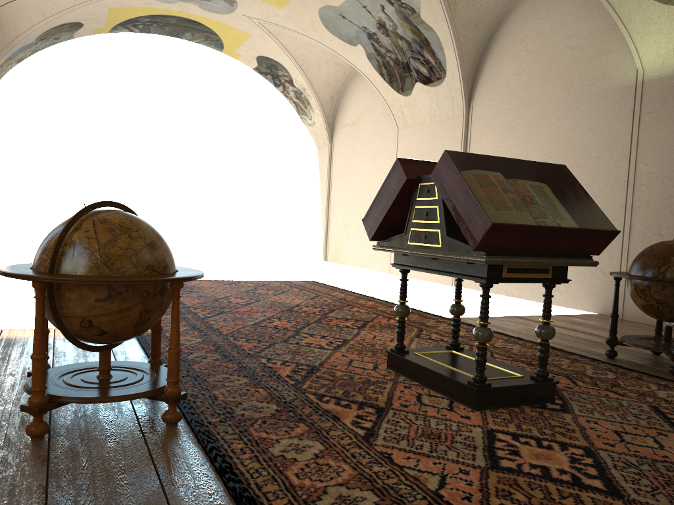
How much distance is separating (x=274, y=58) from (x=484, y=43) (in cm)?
836

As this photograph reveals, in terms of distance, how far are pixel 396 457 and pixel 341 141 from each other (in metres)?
17.9

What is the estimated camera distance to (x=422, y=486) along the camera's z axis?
3.03m

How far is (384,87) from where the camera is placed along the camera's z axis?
16.5 meters

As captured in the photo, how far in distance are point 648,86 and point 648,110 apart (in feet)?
1.29

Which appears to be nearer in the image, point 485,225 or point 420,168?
point 485,225

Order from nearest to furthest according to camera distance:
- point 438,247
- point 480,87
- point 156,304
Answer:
1. point 156,304
2. point 438,247
3. point 480,87

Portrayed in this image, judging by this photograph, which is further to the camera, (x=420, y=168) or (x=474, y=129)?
(x=474, y=129)

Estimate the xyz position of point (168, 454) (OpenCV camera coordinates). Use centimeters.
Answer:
(-96, 109, 334)

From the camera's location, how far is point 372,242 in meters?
18.3

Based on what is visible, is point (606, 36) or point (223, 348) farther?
point (606, 36)

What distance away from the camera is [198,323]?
24.3 ft

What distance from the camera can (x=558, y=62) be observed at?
1156 cm

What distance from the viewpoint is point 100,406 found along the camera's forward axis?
13.5ft

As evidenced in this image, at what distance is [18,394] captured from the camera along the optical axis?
428 centimetres

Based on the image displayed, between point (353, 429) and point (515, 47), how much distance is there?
11.2 metres

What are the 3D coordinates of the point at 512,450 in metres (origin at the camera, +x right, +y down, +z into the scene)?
(1.08, 1.15, 3.61)

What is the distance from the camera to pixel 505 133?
12.9 meters

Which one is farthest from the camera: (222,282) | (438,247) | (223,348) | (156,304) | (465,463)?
(222,282)

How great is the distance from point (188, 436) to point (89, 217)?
1514 mm

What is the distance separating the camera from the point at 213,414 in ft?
13.1

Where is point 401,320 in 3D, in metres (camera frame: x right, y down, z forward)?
(0.60, 0.53, 5.43)

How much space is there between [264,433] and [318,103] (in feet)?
58.9
